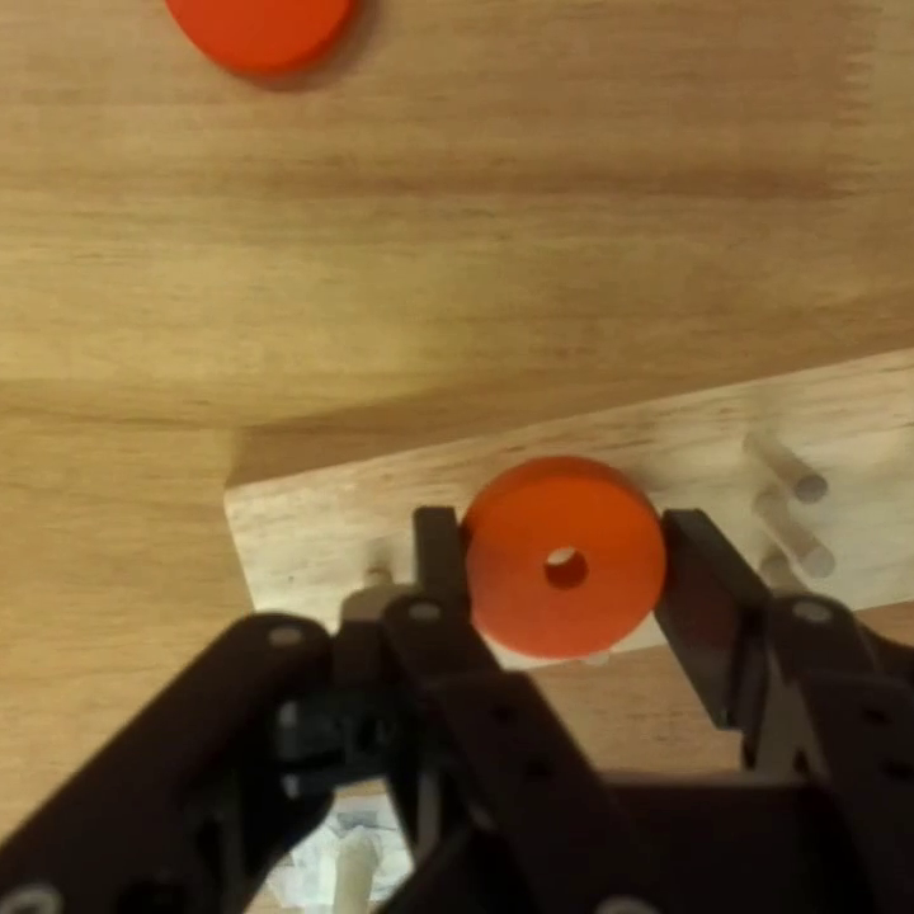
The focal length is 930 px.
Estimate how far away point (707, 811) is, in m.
0.091
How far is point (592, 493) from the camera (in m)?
0.152
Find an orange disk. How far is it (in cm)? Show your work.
Location: (564, 528)
Edge pixels: (558, 458), (574, 656)
Size in pixels = √((574 − 558)² + (656 − 458)²) = 199 px
Actual size ≈ 3.3 cm
Depth = focal length × actual size ÷ size in pixels = 930 × 3.3 ÷ 199 = 15.4 cm
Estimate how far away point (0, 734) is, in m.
0.221
